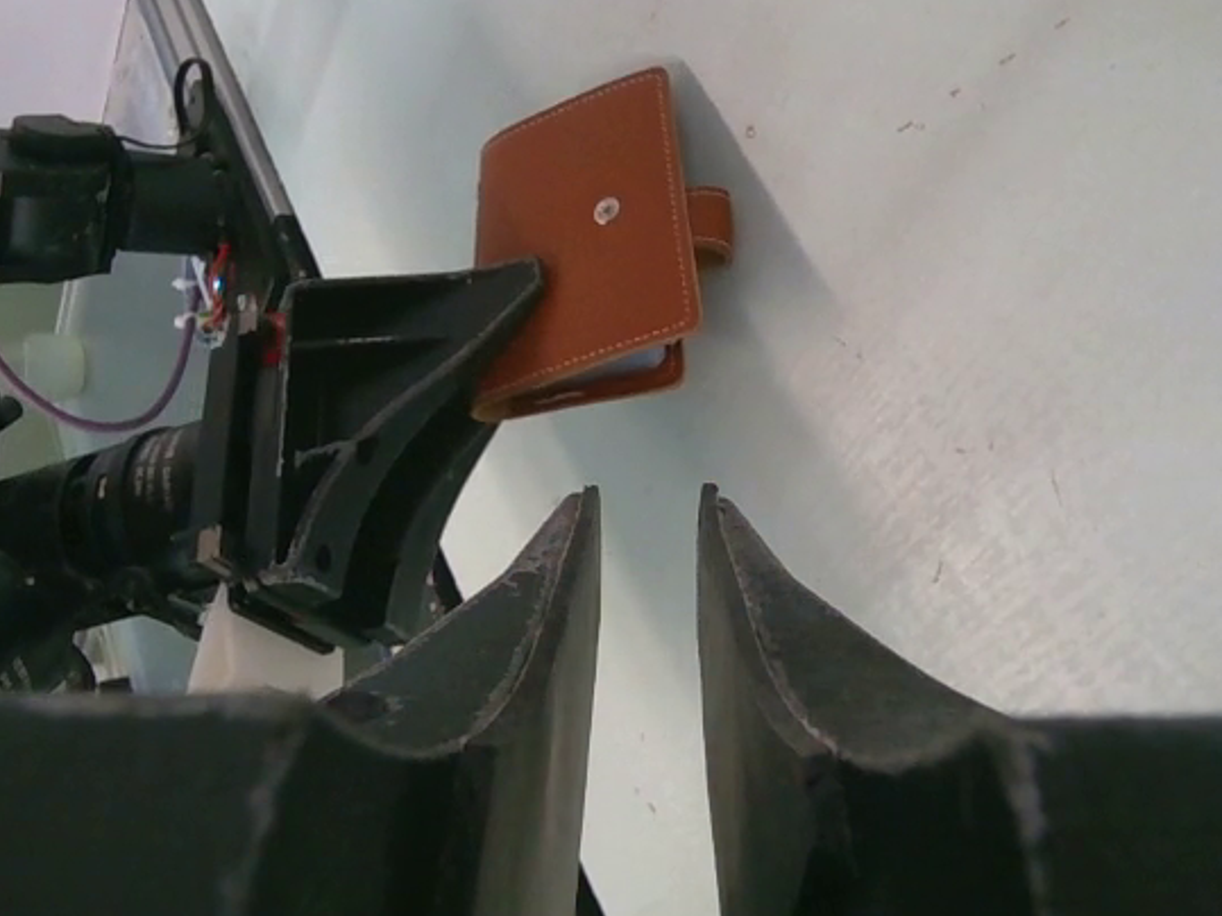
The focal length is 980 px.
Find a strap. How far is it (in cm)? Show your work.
Pixel: (710, 221)
Opposite edges: (707, 186), (714, 267)
Span in the image = sqrt((714 - 707)**2 + (267 - 186)**2) = 81 px
True span ~ 2.5 cm
Depth = focal length * true span / span in the image = 980 * 2.5 / 81 = 30.2 cm
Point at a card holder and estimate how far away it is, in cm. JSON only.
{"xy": [590, 205], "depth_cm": 31.2}
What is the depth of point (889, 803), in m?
0.043
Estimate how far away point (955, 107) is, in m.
0.253
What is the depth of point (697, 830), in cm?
33.3
